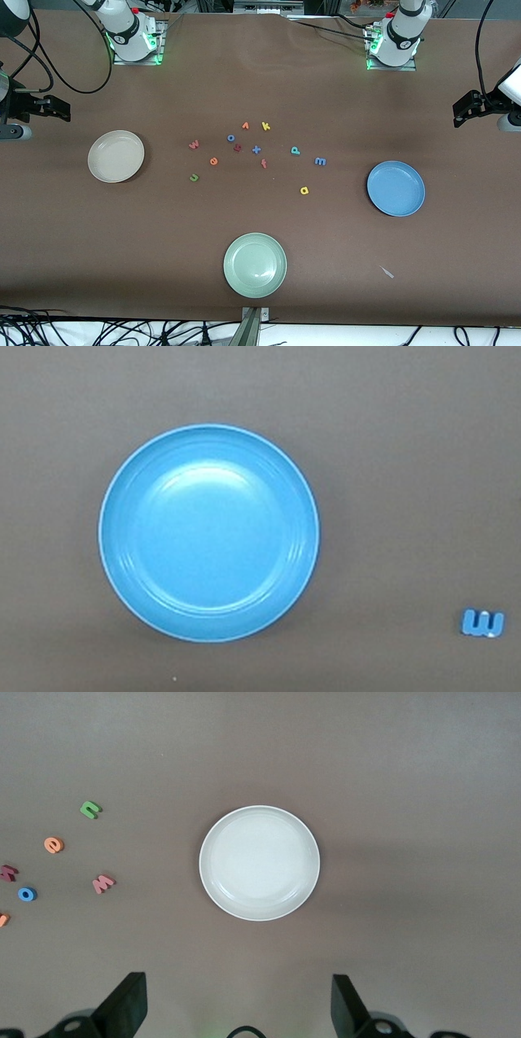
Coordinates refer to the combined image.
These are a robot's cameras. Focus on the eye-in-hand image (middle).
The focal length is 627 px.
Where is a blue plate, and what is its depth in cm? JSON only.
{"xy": [212, 533], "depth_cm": 58.1}
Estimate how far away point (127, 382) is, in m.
0.579
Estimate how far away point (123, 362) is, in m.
0.578
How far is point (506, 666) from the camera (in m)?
0.586
